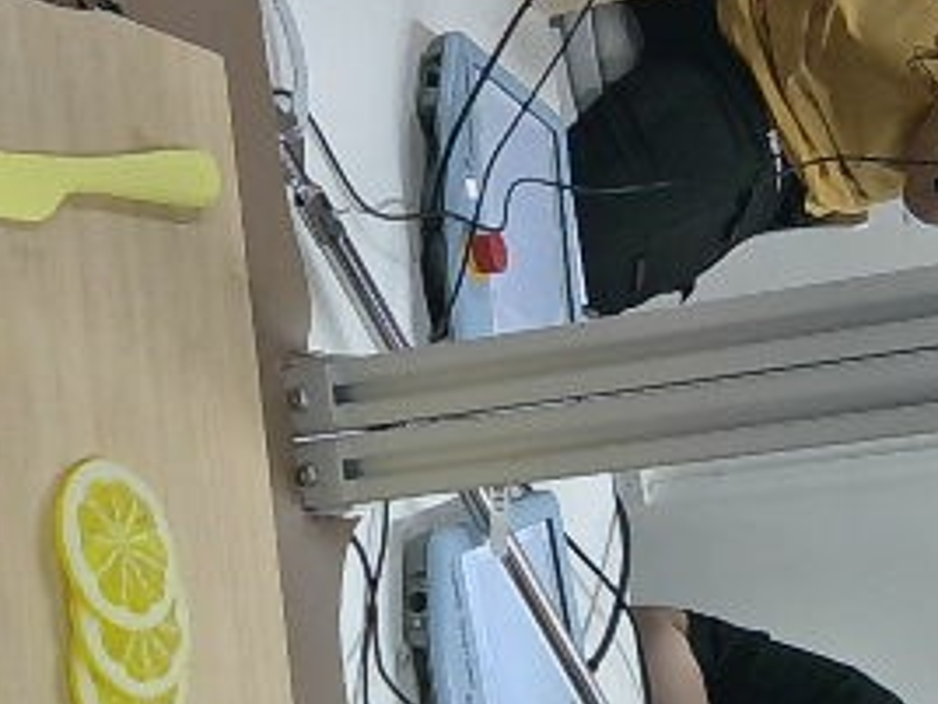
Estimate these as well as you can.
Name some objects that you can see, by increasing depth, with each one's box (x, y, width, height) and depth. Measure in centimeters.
yellow lemon slice: [70, 602, 116, 95]; 53.2 cm
yellow lemon slice: [56, 459, 119, 171]; 53.9 cm

